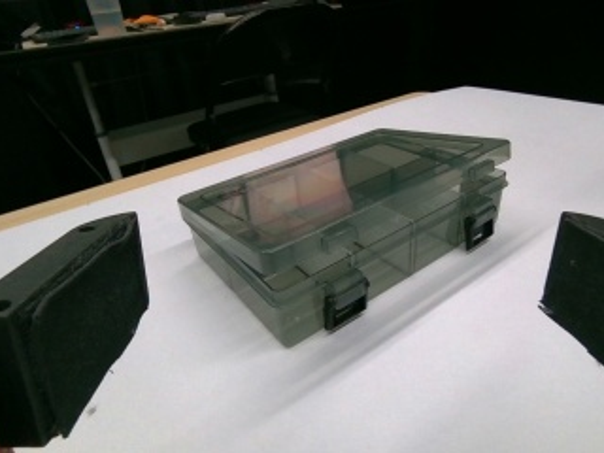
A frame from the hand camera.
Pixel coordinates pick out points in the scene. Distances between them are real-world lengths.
What's the as-the-crow-flies distance from the point at [525, 293] to the point at [425, 246]? Tell me briefly. -> I'd say 64 mm.
More than 100 mm between the camera and the point at [125, 257]? Reply YES or NO. -> NO
Please report the distance between the lens and the point at [525, 293]. Tell me briefly. -> Around 238 mm.
In this picture, how far from the camera is the point at [57, 46]? Tell me briefly. -> It's roughly 963 mm from the lens.
From the camera's point of view, is the point at [474, 419] or the point at [33, 165] farther away? Tell me briefly. -> The farther one is the point at [33, 165].
Depth reading at the point at [425, 246]? Tell me briefly. -> Around 259 mm.
Work out how far the point at [234, 333] is from the camera's viewpoint. Tell me briefly. -> 237 mm from the camera.
